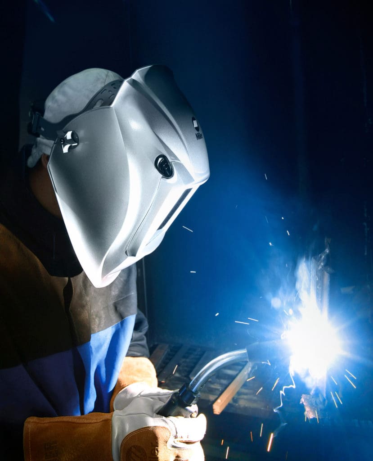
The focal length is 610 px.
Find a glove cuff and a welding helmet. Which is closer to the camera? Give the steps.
Glove cuff: pixel (135, 375), depth ≈ 115.3 cm
Welding helmet: pixel (124, 169), depth ≈ 87.6 cm
Depths: 87.6 < 115.3
Closer to the camera: welding helmet
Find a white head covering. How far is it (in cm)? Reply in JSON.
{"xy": [69, 102], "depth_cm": 90.7}
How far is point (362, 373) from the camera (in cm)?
104.2
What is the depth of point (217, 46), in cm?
122.8
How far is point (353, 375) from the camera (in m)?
1.050
